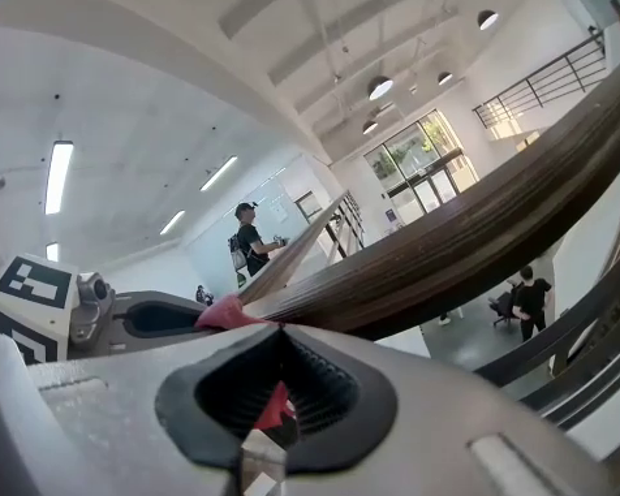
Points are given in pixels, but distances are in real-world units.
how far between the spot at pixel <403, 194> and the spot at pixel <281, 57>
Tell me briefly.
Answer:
Roughly 5.21 metres in a straight line.
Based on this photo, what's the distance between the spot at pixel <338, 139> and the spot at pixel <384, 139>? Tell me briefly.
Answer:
About 1.49 metres.
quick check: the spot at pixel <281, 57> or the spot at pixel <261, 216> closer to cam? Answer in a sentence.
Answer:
It's the spot at pixel <281, 57>.
